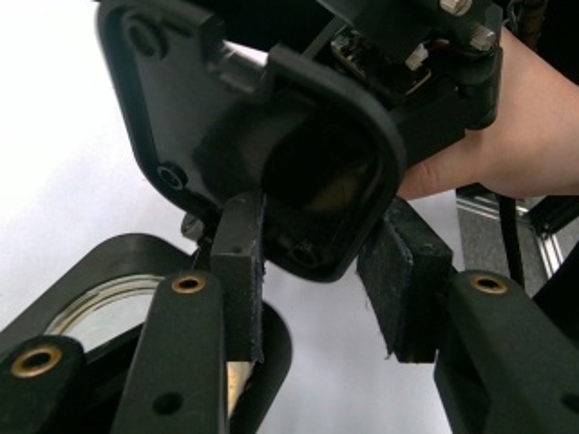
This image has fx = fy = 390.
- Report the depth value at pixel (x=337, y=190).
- 0.094m.
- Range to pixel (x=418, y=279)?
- 0.079m.
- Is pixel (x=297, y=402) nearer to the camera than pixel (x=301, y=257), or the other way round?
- Pixel (x=301, y=257).
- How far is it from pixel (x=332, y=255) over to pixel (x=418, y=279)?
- 0.033m.
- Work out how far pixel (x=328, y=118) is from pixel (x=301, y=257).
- 0.058m.
